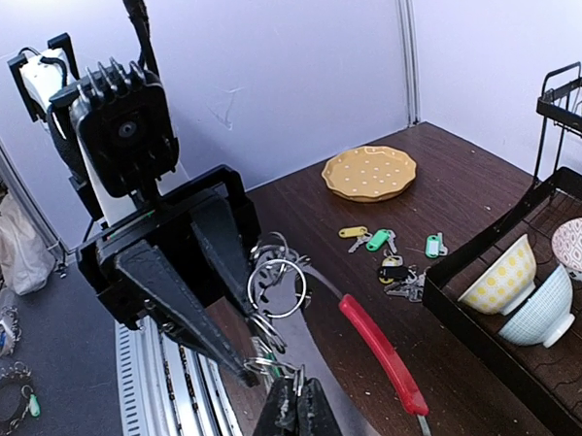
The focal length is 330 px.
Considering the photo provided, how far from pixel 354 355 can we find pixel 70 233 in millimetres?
688

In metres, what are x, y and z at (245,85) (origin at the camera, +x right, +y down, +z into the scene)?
(-0.101, -0.290, 0.683)

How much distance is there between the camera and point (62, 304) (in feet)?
1.81

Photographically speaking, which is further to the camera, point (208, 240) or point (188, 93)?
point (188, 93)

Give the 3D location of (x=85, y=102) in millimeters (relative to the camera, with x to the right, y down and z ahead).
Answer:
(-68, -38, 90)

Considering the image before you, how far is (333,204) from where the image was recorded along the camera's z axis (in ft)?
2.08

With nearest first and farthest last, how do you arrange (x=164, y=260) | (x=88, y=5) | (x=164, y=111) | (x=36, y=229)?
(x=164, y=111) < (x=164, y=260) < (x=88, y=5) < (x=36, y=229)

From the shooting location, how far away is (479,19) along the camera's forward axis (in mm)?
529

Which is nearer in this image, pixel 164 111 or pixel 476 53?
pixel 164 111

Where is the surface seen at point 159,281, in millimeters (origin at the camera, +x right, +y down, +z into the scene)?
(-56, 27, 133)

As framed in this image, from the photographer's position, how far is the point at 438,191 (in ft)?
1.96

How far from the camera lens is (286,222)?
2.036 feet

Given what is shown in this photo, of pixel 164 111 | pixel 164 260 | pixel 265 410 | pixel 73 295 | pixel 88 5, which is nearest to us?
pixel 265 410

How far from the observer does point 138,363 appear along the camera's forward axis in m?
0.42

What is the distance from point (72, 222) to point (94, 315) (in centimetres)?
27.3

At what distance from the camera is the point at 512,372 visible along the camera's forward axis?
0.857 feet

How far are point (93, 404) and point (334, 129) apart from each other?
31.02 inches

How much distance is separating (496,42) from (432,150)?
0.970 ft

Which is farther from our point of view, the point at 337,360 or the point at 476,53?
the point at 476,53

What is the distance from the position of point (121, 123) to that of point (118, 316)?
0.11m

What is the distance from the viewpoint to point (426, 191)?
1.985ft

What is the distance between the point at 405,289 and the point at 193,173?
53.0cm

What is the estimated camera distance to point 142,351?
44.2cm
